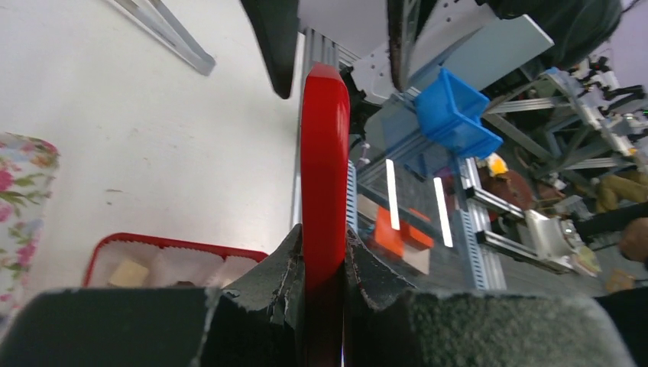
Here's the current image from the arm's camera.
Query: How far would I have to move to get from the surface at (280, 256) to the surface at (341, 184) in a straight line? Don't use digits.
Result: Thirty millimetres.
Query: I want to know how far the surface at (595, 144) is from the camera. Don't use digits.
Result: Two thousand nine hundred ninety-one millimetres.
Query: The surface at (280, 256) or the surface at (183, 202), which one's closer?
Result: The surface at (280, 256).
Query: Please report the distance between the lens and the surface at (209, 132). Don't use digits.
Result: Four hundred ninety-one millimetres.
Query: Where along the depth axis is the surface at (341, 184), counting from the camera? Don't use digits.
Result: Ninety-one millimetres.
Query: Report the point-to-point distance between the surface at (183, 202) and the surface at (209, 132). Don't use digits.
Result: One hundred twenty-two millimetres.
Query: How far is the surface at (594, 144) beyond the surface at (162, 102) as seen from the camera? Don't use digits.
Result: Two thousand five hundred thirty-three millimetres.
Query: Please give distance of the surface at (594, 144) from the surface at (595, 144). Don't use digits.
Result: Twelve millimetres.
